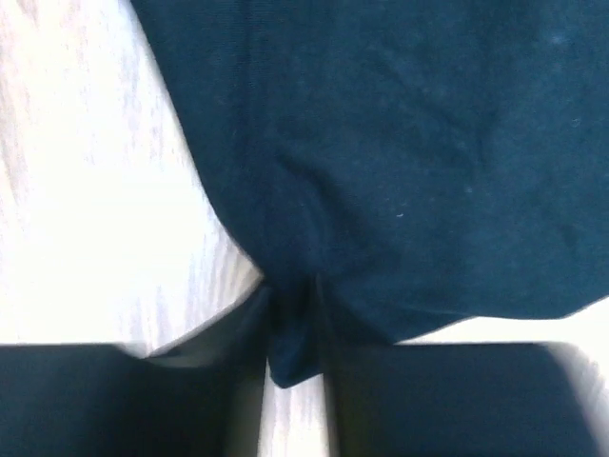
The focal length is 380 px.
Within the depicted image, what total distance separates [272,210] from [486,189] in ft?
0.28

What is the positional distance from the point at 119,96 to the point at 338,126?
74 millimetres

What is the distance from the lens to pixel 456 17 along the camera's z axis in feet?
0.41

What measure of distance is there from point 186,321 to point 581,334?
0.18 meters

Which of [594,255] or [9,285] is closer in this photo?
[9,285]

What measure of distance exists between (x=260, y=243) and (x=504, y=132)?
10.2 centimetres

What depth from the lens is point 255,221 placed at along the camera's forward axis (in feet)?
0.46

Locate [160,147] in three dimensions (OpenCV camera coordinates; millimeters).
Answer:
(-50, -29, 128)

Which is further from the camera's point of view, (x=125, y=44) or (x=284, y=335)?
(x=284, y=335)

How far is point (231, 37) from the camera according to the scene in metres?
0.12

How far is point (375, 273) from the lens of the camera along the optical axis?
5.94 inches

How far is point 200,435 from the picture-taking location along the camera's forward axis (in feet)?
0.20

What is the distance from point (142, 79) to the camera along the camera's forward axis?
0.12 metres

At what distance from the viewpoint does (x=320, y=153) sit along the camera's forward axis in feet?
0.45

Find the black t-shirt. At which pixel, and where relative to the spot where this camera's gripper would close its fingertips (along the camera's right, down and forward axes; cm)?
(400, 143), offset (4.0, -5.2, -0.9)

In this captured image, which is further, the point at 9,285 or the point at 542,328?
the point at 542,328

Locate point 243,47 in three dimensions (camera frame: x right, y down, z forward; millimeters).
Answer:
(-21, -60, 121)

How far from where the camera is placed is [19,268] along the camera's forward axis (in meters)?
0.14
